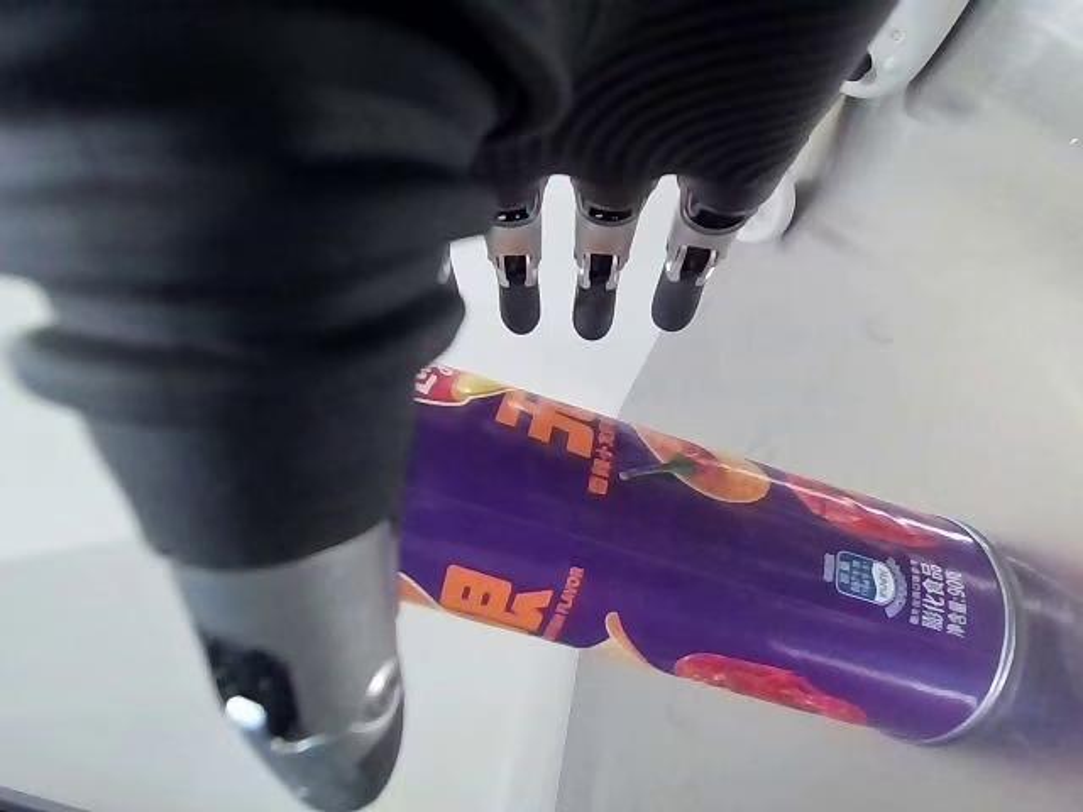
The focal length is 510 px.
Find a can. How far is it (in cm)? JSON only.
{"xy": [569, 525], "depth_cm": 11.9}
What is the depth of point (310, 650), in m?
0.064
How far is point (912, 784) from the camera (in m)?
0.174
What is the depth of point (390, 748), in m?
0.082
